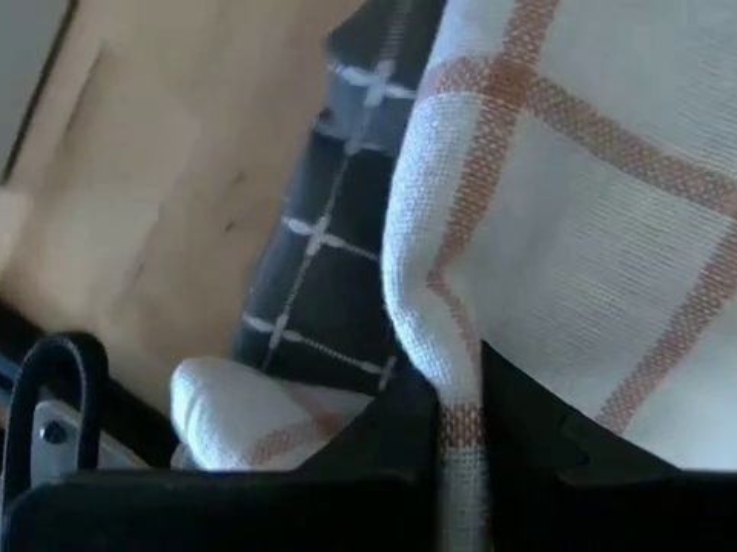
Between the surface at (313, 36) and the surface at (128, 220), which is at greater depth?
In this photo, of the surface at (313, 36) and the surface at (128, 220), the more distant one is the surface at (128, 220).
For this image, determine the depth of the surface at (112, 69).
From the lens, the surface at (112, 69) is about 17.2 cm away.
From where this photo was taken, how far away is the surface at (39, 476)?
The range from the camera to the surface at (39, 476) is 18.3 cm.
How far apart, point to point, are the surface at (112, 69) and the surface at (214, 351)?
Going straight from the surface at (112, 69) to the surface at (214, 351) covers 10.2 cm.
